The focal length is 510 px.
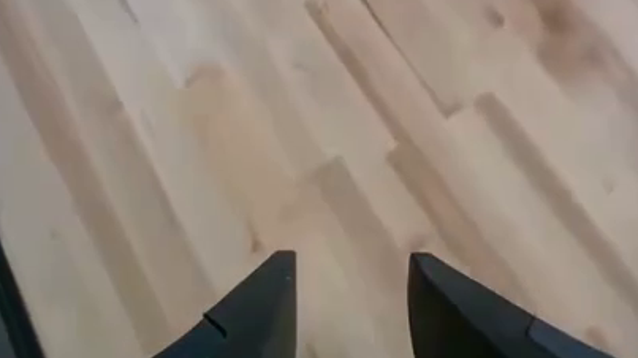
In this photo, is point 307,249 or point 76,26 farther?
point 76,26

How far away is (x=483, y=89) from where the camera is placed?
1.346ft

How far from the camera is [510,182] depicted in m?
0.39

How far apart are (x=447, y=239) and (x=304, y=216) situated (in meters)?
0.11

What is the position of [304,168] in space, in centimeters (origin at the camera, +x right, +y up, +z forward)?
(-1.1, 0.8, 40.8)

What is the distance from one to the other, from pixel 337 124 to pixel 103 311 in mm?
234

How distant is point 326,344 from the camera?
370 millimetres

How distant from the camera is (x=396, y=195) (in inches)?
15.53

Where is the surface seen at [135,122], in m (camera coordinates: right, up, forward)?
(-0.155, 0.047, 0.434)

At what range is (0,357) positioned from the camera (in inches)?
48.26

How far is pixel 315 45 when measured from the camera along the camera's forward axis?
43.6 centimetres

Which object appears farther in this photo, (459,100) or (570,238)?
(459,100)

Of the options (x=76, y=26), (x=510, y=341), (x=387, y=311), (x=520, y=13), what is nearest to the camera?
(x=510, y=341)

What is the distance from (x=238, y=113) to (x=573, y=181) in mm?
266

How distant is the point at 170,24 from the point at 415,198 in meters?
0.26

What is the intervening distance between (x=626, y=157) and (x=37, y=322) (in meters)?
0.47

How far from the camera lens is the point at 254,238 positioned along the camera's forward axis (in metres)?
0.40

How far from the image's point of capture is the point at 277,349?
7.3cm

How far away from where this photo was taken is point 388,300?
37.4 centimetres

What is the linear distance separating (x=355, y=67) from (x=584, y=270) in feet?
0.76

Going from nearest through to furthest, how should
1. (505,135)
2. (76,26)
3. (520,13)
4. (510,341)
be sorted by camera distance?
1. (510,341)
2. (505,135)
3. (520,13)
4. (76,26)

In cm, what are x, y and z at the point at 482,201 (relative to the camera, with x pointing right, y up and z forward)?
(12.2, -1.7, 38.6)
